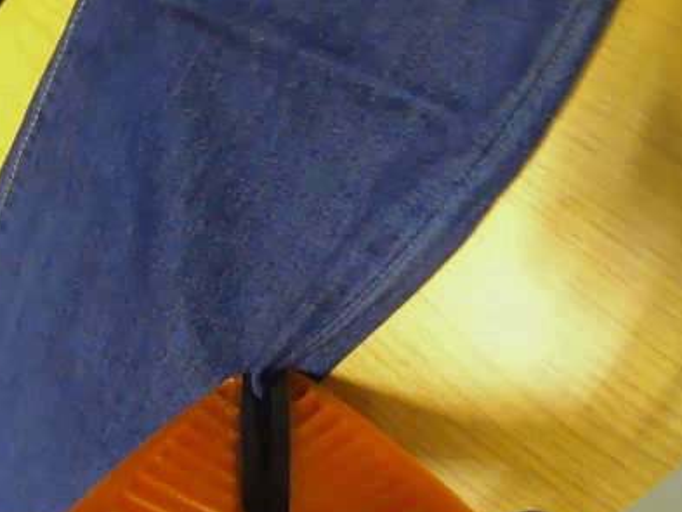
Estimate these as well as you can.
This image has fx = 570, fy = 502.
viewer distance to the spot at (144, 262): 17.6 cm
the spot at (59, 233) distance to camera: 19.7 cm
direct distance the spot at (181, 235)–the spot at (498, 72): 10.9 cm
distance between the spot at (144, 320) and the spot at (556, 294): 12.7 cm
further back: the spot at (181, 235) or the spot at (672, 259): The spot at (181, 235)
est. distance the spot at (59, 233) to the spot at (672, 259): 20.4 cm
